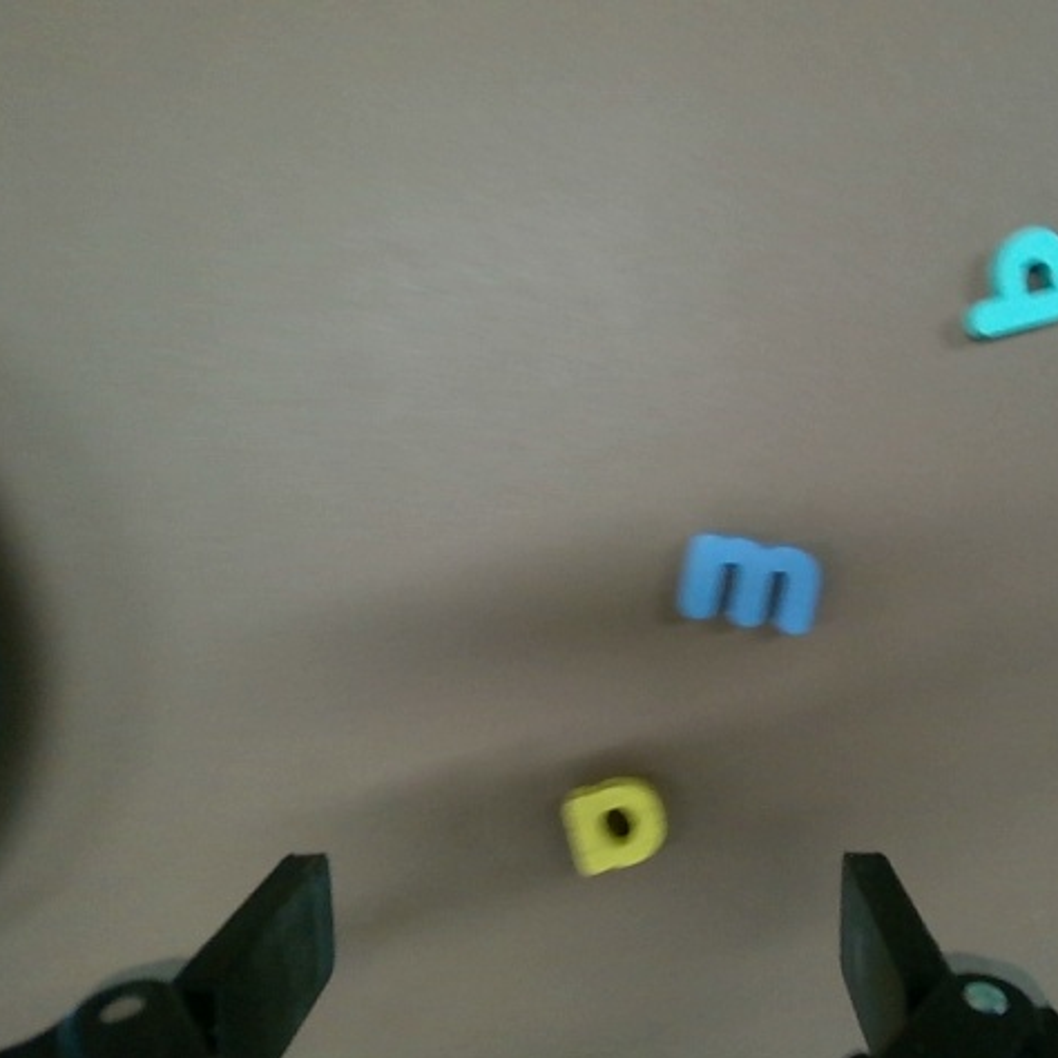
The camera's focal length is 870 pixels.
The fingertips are 8.1 cm off the table.
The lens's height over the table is 24.0 cm.
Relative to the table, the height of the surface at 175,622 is 0.0 cm.
